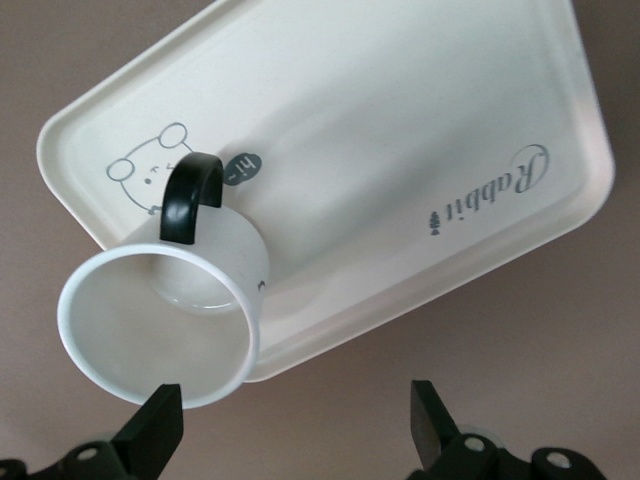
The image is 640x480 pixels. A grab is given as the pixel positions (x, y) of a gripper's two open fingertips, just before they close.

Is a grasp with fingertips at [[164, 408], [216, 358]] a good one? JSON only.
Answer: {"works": false, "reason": "finger_hits_object"}

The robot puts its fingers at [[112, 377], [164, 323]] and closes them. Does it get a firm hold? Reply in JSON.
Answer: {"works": true}

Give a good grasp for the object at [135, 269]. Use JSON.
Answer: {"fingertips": [[209, 292], [278, 229]]}

